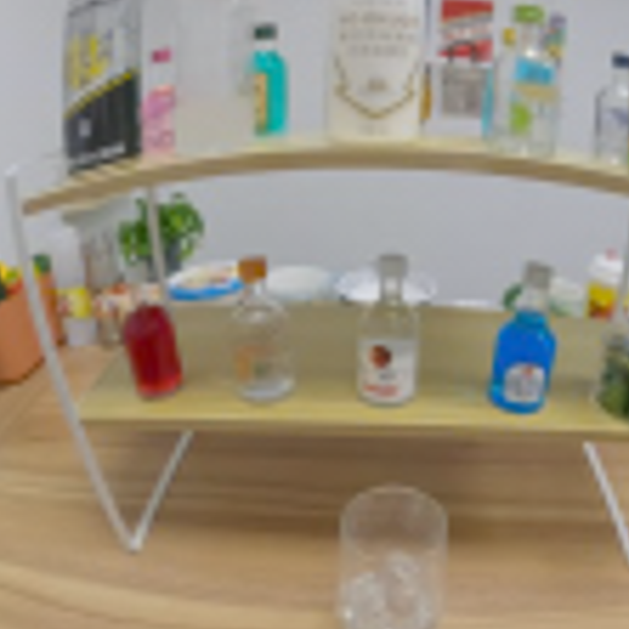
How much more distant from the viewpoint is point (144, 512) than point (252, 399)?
Roughly 12 cm
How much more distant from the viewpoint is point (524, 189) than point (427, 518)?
Roughly 167 cm
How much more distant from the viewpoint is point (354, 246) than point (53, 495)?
Roughly 168 cm
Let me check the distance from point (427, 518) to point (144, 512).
Roughly 32 cm
